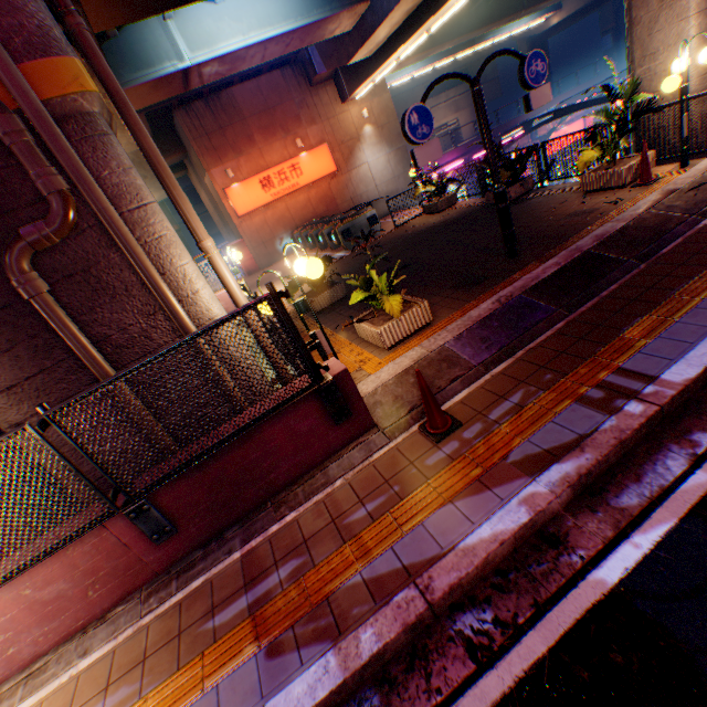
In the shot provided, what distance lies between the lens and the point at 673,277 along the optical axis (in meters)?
4.84

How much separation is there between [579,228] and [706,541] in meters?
6.39

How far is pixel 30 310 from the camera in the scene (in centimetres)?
412

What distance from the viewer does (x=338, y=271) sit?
12789mm

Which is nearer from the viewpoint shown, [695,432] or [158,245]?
[695,432]

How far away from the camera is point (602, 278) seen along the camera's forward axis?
5434 millimetres

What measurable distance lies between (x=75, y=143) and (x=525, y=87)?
7094 mm

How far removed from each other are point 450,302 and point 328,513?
445 cm

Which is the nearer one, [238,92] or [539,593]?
[539,593]

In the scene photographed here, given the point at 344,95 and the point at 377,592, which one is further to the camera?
the point at 344,95

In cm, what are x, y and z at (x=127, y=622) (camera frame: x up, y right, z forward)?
(-279, -235, 367)

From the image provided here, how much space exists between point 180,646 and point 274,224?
20.9 m

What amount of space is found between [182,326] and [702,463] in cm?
546

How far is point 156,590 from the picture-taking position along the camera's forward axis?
3842mm

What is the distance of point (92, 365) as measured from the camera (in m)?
4.22

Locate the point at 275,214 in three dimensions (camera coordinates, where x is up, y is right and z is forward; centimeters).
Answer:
(824, -463, 2102)

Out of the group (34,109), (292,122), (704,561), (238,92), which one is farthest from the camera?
(292,122)

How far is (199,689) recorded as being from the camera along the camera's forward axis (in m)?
2.83

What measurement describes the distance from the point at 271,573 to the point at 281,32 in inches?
637

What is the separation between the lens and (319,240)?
1809 cm

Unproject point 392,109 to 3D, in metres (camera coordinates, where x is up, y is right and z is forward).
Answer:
(15.26, 2.46, 22.14)

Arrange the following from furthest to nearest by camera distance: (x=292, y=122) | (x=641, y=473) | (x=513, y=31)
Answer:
(x=513, y=31)
(x=292, y=122)
(x=641, y=473)

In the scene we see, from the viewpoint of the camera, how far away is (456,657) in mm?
2516
